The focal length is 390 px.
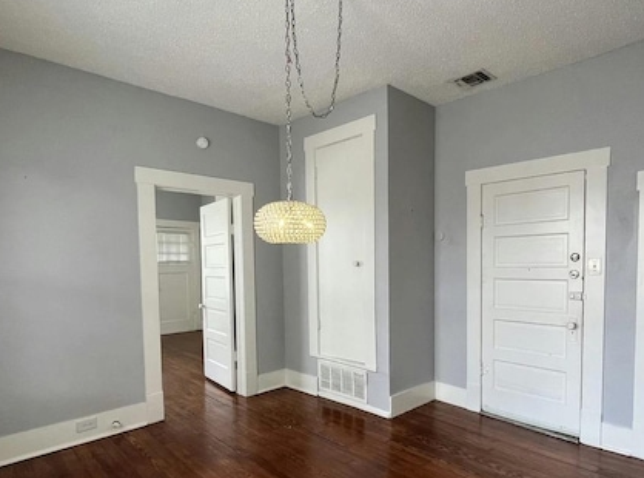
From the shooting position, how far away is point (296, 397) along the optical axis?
393 centimetres

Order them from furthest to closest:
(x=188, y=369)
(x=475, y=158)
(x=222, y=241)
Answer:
(x=188, y=369) > (x=222, y=241) > (x=475, y=158)

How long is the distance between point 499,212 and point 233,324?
284cm

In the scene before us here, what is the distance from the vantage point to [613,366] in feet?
8.45

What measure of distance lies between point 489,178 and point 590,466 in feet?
7.59

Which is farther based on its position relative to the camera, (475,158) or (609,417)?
(475,158)

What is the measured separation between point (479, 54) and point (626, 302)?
2065 mm

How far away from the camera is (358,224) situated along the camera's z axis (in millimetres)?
3599

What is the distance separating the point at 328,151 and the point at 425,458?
2824 millimetres

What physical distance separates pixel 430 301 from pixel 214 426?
2245mm

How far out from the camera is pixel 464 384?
342 centimetres

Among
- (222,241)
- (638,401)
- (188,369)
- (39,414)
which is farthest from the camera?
(188,369)

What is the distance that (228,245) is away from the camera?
418cm

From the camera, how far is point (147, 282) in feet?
11.3

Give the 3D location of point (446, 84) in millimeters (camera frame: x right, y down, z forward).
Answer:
(1072, -1276, 3381)

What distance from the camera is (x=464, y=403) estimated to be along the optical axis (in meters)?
3.40

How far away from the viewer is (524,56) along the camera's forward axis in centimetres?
289

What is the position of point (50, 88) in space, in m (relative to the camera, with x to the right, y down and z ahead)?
(-1.95, -1.05, 3.17)

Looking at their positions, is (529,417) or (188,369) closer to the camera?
(529,417)

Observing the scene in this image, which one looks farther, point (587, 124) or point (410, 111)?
point (410, 111)

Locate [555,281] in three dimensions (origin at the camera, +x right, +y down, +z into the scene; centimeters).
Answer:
(186, 35, 292)

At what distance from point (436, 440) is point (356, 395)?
92cm

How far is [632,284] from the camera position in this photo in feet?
8.33
